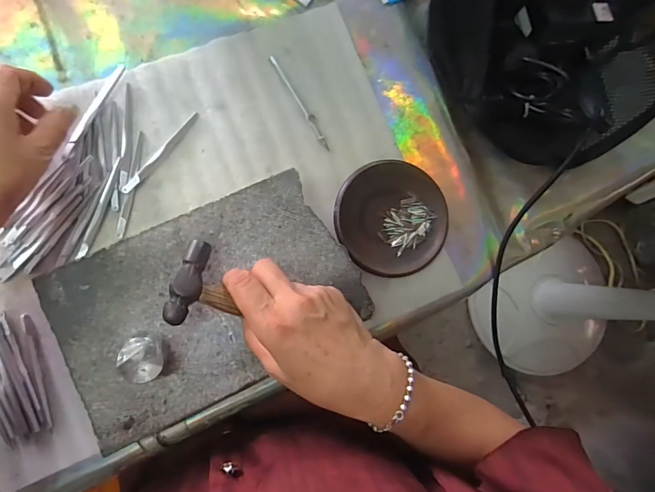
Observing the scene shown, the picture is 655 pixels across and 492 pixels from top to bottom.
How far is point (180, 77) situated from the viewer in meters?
0.37

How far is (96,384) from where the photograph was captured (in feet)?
0.97

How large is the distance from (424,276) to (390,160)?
0.12 m

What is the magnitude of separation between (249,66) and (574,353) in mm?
967

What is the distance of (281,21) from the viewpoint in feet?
1.30

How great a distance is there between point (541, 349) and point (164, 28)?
99.2 centimetres

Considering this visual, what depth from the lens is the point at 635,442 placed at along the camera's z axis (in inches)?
36.70

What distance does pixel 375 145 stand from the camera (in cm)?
41.3

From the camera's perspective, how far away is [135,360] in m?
0.28

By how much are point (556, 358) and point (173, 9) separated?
102.7 cm

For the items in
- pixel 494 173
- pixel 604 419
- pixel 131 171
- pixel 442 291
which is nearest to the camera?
pixel 131 171

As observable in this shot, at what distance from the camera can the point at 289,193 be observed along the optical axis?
0.34 m

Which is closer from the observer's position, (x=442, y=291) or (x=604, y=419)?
(x=442, y=291)

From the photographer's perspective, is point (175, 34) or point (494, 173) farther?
point (494, 173)

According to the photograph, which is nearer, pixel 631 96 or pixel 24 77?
pixel 24 77

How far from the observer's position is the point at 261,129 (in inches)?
15.22

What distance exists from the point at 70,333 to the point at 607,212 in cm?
123.5

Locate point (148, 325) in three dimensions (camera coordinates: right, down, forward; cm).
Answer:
(-14.4, 6.4, 30.4)

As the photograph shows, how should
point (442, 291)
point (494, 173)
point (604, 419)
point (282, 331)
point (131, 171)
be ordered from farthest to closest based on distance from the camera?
1. point (604, 419)
2. point (494, 173)
3. point (442, 291)
4. point (131, 171)
5. point (282, 331)

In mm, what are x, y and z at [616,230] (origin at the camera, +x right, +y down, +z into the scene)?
(743, -40, 1088)

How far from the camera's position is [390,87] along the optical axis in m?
0.42

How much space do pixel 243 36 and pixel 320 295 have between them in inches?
10.94

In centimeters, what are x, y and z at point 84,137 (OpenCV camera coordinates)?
(-22.5, -10.0, 34.6)
